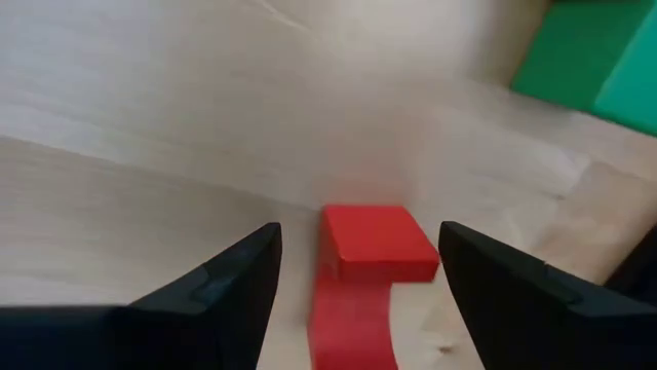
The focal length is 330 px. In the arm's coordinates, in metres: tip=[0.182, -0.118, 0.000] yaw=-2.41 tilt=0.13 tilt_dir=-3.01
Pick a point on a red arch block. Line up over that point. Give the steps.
Red arch block: pixel (371, 256)
Where the gripper would land: (360, 241)
Gap right in the picture ≈ 0.000 m
Gap up in the picture ≈ 0.005 m (as if seen from straight overhead; perspective puts the point's pixel below the landing spot)
Picture right, in the arm's axes = (cos(yaw), sin(yaw)) = (cos(-2.41), sin(-2.41)) = (-0.744, -0.668)
Picture up, in the arm's axes = (-sin(yaw), cos(yaw)) = (0.668, -0.744)
Move = gap right · picture right + gap up · picture up = 0.000 · (-0.744, -0.668) + 0.005 · (0.668, -0.744) = (0.003, -0.004) m
Goal = tip + move = (0.182, -0.118) + (0.003, -0.004) = (0.185, -0.122) m
Distance to move = √(0.003² + (-0.004)²) = 0.005 m
Lined up before moving (within 0.02 m)? 0.005 < 0.02, so yes
